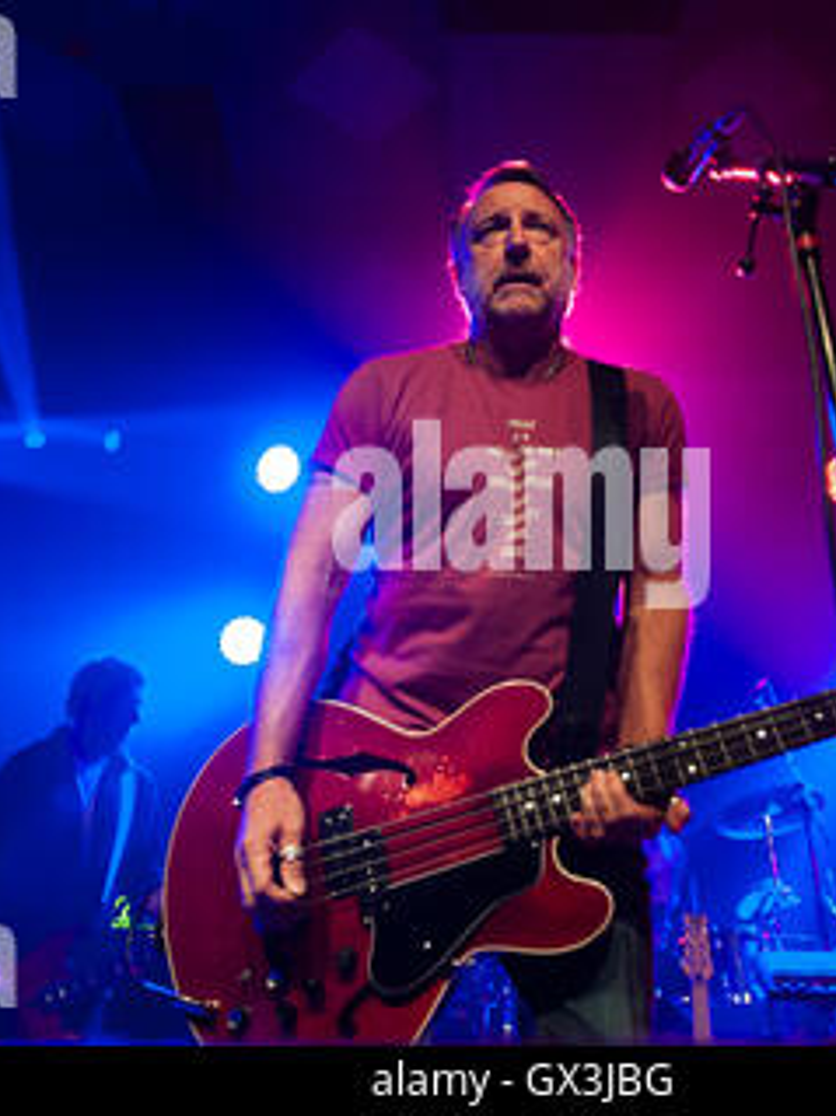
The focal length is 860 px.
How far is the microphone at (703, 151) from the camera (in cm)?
236.7
